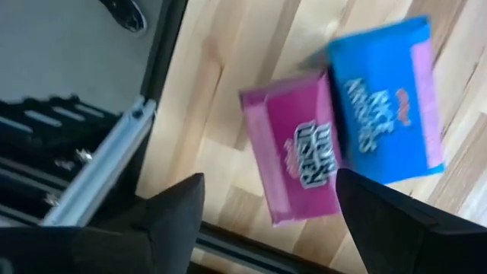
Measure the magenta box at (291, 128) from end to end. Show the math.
Real span ≈ 6.9 cm
Edges: (282, 80), (310, 218)
Apparent span = √((310 − 282)² + (218 − 80)²) = 141 px
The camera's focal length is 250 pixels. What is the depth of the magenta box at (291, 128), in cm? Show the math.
Distance from the camera = focal length × real span / apparent span = 250 × 6.9 / 141 = 12.2 cm
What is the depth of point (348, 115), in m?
0.11
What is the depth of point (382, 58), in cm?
10.1
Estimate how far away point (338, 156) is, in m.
0.12
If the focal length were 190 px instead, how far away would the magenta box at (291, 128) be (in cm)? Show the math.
Distance from the camera = focal length × real span / apparent span = 190 × 6.9 / 141 = 9.3 cm
